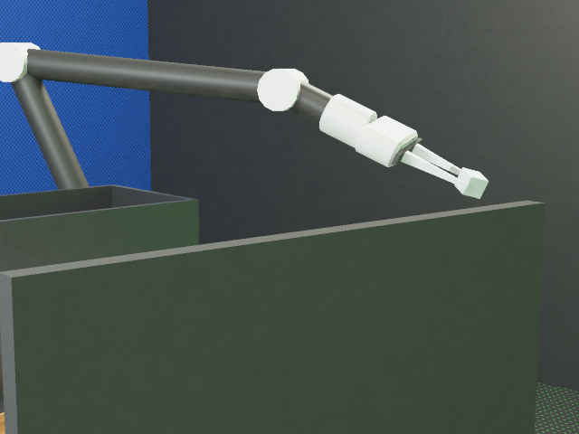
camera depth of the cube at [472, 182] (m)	1.31
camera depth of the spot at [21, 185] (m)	4.65
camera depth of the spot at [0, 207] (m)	1.30
